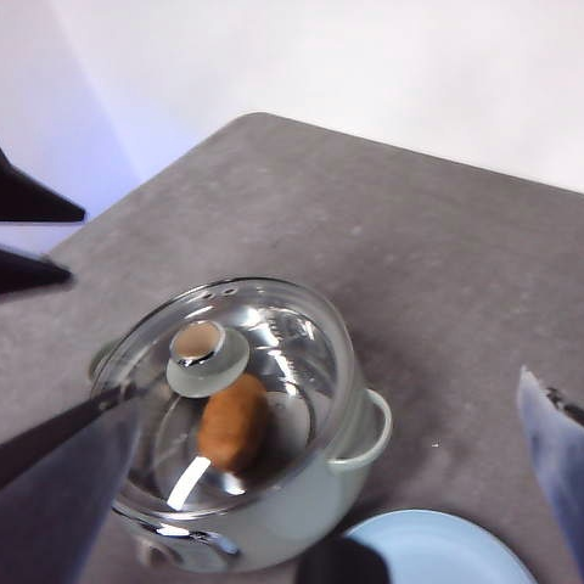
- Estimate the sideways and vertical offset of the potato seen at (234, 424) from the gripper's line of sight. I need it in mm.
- 87 millimeters to the left, 210 millimeters down.
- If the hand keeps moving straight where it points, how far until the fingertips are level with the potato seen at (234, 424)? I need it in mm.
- Around 289 millimeters.
